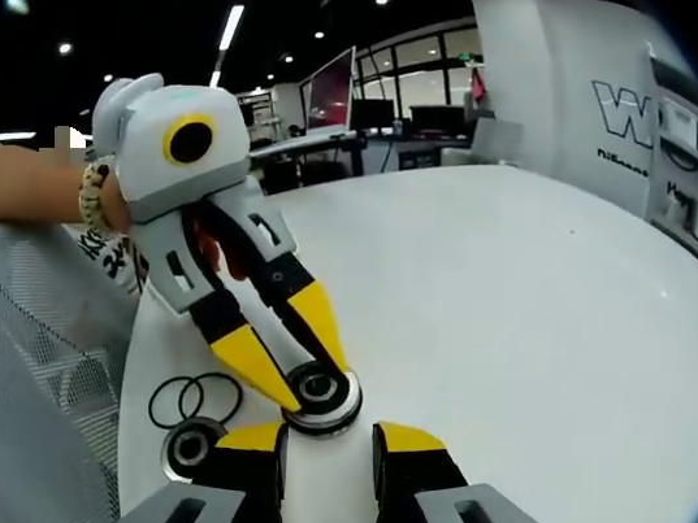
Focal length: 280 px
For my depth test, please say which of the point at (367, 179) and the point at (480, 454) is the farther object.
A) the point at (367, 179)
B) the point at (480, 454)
A)
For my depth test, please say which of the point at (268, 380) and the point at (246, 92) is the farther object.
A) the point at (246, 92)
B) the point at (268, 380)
A)
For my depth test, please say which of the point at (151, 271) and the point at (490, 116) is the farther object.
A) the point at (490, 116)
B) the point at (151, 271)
A)
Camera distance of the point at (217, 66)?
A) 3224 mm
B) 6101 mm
A)
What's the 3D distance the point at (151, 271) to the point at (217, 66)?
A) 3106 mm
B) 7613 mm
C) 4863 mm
C)
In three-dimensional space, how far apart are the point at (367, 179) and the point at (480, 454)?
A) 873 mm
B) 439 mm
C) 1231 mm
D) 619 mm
D)
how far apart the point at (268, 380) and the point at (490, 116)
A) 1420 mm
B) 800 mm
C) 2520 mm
C)
